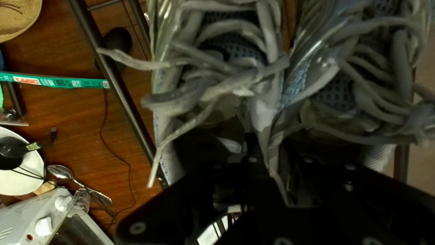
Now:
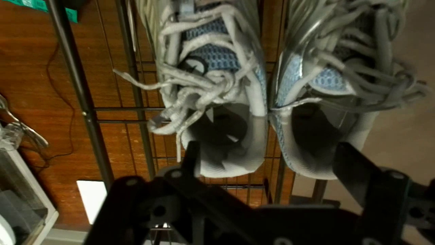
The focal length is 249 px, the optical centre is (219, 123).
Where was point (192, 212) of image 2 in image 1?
on the gripper
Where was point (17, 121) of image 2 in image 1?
[82, 186]
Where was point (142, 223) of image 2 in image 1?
on the gripper
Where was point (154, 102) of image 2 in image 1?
hidden
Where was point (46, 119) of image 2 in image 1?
[106, 179]
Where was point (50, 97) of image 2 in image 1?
[106, 158]
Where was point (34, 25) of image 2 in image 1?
[84, 100]
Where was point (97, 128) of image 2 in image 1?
hidden
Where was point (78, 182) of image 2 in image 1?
hidden
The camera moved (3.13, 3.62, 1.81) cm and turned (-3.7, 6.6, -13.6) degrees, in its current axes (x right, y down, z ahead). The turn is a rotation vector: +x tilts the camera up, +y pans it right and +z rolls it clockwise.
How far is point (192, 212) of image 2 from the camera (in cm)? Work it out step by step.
In image 1: it moves with the camera, so can't triangulate
Depth ≈ 9.5 cm
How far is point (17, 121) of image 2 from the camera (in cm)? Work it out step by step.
In image 1: (82, 186)
Lens distortion: small
With the camera's turn undone = (82, 186) rotated by (3.7, -6.6, 13.6) degrees = (34, 134)
Shift in x = 34 − 17 = 17 px
Pixels from centre = 34 − 219 = -185 px
Depth = (focal length × move right − pixels from centre × move ahead) ÷ shift = (249 × 3.13 − (-185) × 1.81) ÷ 17 = (779.37 − (-334.85)) ÷ 17 = 1114.22 ÷ 17 = 65.5 cm
